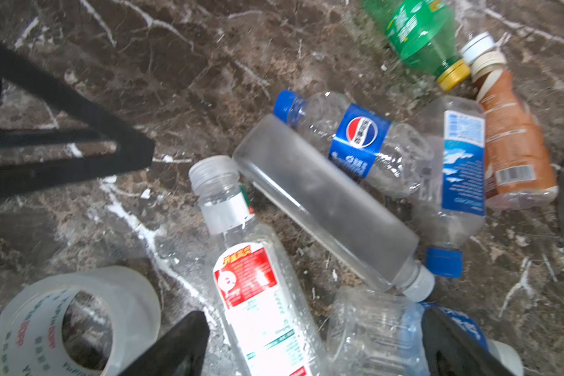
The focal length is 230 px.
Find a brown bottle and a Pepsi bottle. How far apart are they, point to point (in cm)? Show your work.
Brown bottle: at (520, 182), depth ≈ 20.9 cm
Pepsi bottle: at (378, 150), depth ≈ 20.5 cm
Offset in the image plane ≈ 13.0 cm
Depth offset = 20.9 − 20.5 = 0.4 cm
Total distance = √(offset in the image plane² + depth offset²) = √(13.0² + 0.4²) = 13.0 cm
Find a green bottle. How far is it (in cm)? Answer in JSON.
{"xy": [406, 8], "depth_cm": 23.8}
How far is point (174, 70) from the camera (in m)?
0.26
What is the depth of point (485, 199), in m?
0.21
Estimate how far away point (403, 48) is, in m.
0.26
